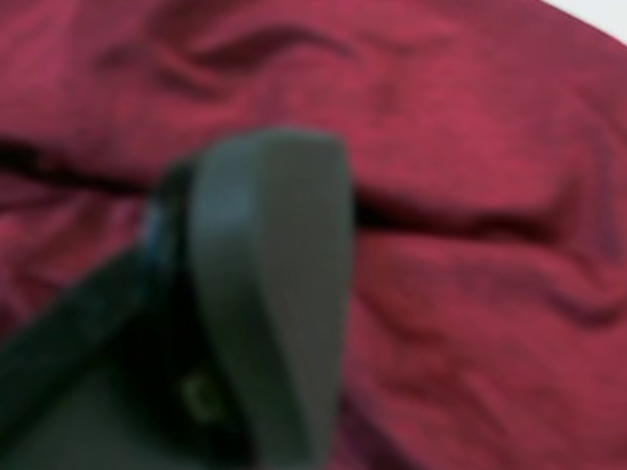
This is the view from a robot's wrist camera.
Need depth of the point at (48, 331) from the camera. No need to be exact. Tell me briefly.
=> Its depth is about 9 centimetres.
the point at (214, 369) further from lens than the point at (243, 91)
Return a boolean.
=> False
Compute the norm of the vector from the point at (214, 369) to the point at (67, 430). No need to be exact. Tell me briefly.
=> About 2 centimetres, straight-line.
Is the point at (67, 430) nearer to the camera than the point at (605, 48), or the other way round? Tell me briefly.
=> Looks like the point at (67, 430).
